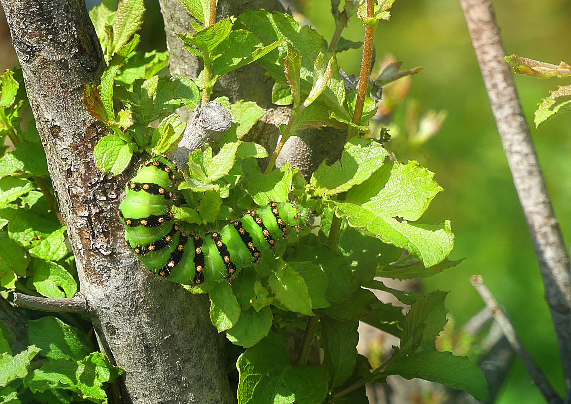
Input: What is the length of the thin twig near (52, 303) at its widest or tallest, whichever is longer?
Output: 15 mm.
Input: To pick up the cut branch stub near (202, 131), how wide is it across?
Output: 7 mm.
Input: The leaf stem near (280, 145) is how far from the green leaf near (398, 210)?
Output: 30 mm.
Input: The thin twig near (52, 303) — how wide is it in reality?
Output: 3 mm.
